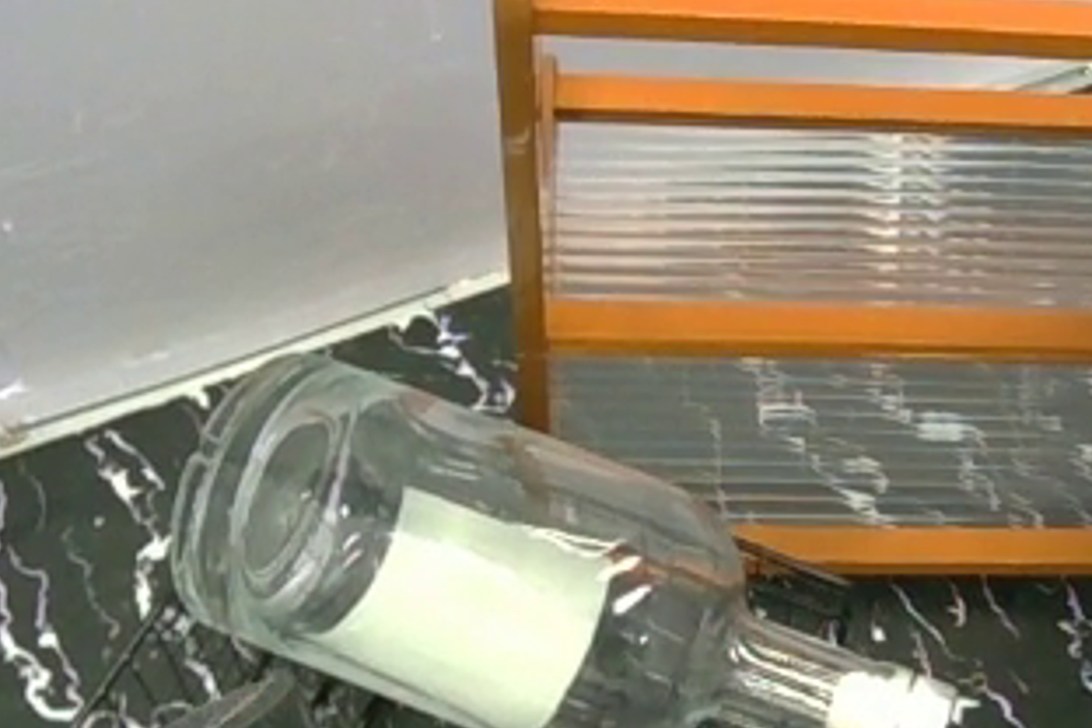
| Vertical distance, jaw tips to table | 17 inches |
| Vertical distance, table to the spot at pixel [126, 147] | 4 inches |
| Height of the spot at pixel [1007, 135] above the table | 6 inches |
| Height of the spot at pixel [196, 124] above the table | 4 inches |
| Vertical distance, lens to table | 22 inches |
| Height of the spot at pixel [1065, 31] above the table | 11 inches |
